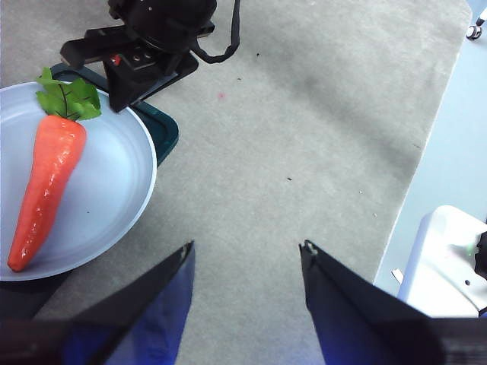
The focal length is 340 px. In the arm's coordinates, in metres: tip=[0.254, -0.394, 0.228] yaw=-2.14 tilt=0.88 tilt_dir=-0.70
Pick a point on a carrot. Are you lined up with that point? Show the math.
Carrot: at (59, 136)
Going straight down, the gripper lands at: (214, 332)
Gap right in the image ~ -0.148 m
Gap up in the image ~ 0.155 m
Image right, in the arm's axes = (cos(yaw), sin(yaw)) = (cos(-2.14), sin(-2.14)) = (-0.539, -0.842)
Image up, in the arm's axes = (-sin(yaw), cos(yaw)) = (0.842, -0.539)
Move = gap right * image right + gap up * image up = -0.148 * (-0.539, -0.842) + 0.155 * (0.842, -0.539) = (0.210, 0.041) m
New position = tip + move = (0.254, -0.394) + (0.210, 0.041) = (0.464, -0.353) m
Length of the move = sqrt(0.210**2 + 0.041**2) = 0.214 m
Lined up (within 0.02 m)? 0.214 >= 0.02, so no
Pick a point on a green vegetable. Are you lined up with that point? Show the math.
Green vegetable: at (73, 100)
Going straight down, the gripper lands at: (214, 332)
Gap right in the image ~ -0.145 m
Gap up in the image ~ 0.196 m
Image right, in the arm's axes = (cos(yaw), sin(yaw)) = (cos(-2.14), sin(-2.14)) = (-0.539, -0.842)
Image up, in the arm's axes = (-sin(yaw), cos(yaw)) = (0.842, -0.539)
Move = gap right * image right + gap up * image up = -0.145 * (-0.539, -0.842) + 0.196 * (0.842, -0.539) = (0.243, 0.016) m
New position = tip + move = (0.254, -0.394) + (0.243, 0.016) = (0.497, -0.378) m
Length of the move = sqrt(0.243**2 + 0.016**2) = 0.244 m
Lined up (within 0.02 m)? 0.244 >= 0.02, so no
